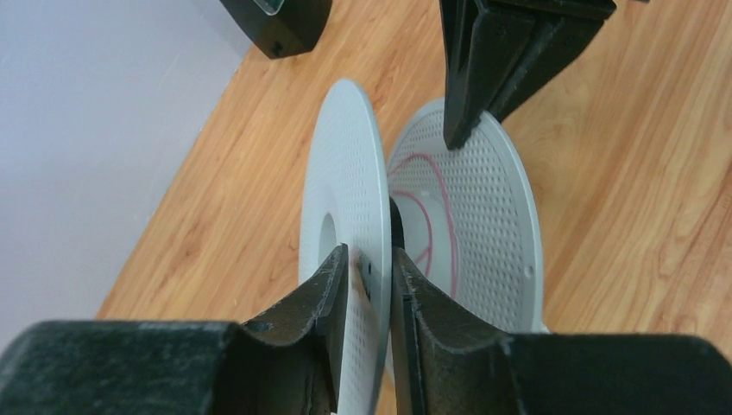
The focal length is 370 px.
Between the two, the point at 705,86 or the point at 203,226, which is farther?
the point at 203,226

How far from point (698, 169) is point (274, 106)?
1.508ft

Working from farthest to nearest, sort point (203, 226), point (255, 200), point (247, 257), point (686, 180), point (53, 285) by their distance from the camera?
1. point (53, 285)
2. point (203, 226)
3. point (255, 200)
4. point (247, 257)
5. point (686, 180)

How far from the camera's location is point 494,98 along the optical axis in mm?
174

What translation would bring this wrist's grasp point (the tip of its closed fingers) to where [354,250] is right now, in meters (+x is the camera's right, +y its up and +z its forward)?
(-0.006, 0.001, 0.003)

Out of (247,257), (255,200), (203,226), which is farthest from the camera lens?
(203,226)

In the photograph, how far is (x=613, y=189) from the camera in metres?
0.25

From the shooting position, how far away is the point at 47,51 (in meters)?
0.46

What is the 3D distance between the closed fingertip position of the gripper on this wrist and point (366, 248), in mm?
10

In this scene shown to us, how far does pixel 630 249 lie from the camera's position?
231mm

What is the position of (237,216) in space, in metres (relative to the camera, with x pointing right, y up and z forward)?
(-0.171, -0.007, 0.474)

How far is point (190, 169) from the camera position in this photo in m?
0.59

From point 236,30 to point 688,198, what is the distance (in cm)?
63.3

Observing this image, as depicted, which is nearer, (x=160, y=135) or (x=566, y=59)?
(x=566, y=59)

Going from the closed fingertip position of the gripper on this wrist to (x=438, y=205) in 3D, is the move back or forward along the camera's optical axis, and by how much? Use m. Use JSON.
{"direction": "forward", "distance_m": 0.068}

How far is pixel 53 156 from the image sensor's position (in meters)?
0.50

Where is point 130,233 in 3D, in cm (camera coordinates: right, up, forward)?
(-38.8, -3.7, 59.5)

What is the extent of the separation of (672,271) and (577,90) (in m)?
0.15

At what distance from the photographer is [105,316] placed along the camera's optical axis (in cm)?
57.6

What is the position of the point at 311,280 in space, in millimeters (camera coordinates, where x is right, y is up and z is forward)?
(-17, -20, 105)

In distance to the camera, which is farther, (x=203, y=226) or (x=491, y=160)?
(x=203, y=226)

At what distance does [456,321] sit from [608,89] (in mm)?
274

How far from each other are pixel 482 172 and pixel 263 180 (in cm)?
34.6

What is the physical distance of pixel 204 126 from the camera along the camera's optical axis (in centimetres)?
61.5

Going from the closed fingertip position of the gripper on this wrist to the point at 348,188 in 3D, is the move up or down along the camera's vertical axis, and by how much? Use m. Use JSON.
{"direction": "up", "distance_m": 0.027}

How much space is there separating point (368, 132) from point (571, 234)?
0.18 meters

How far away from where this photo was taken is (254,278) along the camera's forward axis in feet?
1.36
